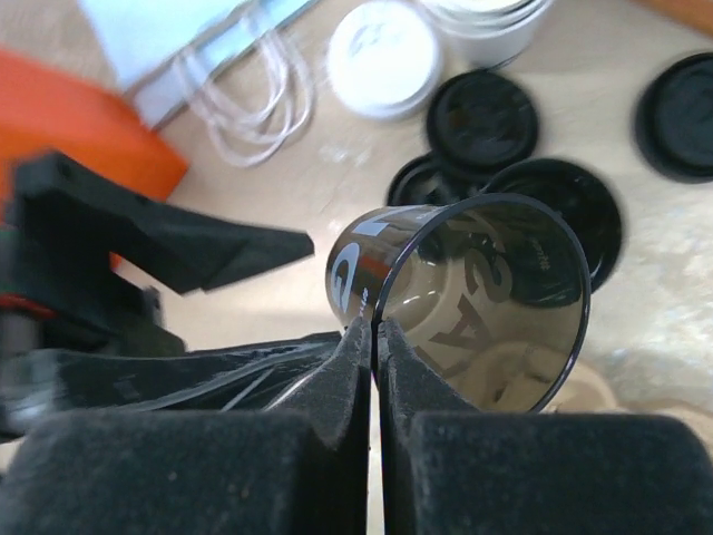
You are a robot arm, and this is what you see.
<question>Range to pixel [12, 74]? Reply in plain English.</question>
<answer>Roughly 34.5 centimeters.</answer>
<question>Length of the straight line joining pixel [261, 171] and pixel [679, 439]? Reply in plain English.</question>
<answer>It's about 43.3 centimeters.</answer>
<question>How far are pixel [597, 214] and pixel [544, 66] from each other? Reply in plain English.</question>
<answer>I'd say 15.7 centimeters.</answer>
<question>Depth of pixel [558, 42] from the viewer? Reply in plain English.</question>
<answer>That's 36.5 centimeters.</answer>
